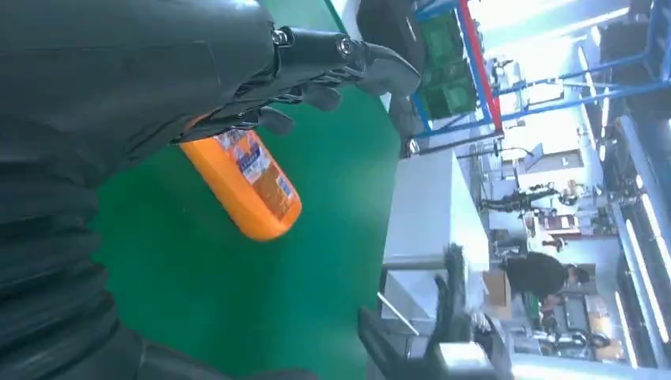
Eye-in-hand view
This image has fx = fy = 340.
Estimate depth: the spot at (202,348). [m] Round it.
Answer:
0.32
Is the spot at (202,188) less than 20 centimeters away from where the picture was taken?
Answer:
no
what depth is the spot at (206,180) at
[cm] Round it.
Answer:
35
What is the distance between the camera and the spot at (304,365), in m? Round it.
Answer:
0.46
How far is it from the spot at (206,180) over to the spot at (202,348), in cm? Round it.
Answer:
17
